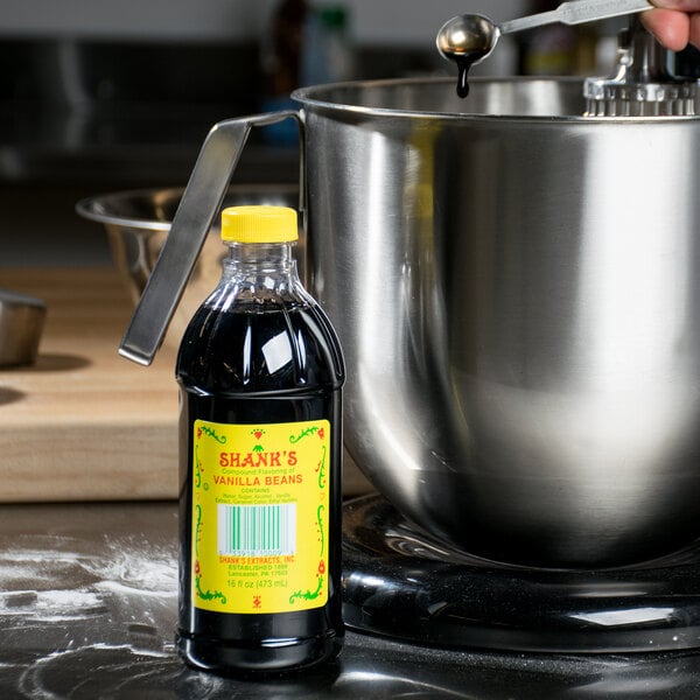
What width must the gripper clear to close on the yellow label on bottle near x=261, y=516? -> ~0.055m
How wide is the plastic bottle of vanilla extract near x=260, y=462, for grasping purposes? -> ~0.067m
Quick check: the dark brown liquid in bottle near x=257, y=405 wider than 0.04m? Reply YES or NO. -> YES
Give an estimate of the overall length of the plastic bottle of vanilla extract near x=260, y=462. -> ~0.195m
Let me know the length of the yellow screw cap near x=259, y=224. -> ~0.031m
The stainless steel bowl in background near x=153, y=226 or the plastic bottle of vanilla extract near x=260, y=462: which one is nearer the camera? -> the plastic bottle of vanilla extract
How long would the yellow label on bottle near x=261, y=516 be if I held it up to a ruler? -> ~0.077m
